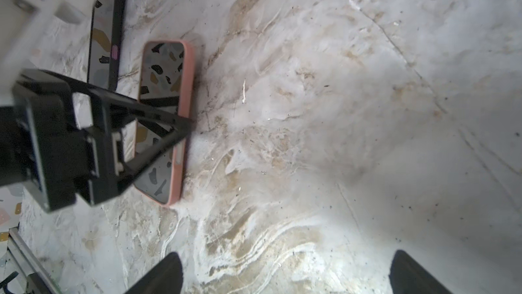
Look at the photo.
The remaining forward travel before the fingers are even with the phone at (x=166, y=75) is 156mm.
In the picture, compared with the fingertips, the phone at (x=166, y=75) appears higher.
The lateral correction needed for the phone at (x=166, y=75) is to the left.
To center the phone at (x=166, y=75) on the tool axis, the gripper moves 116mm to the left and 42mm up.
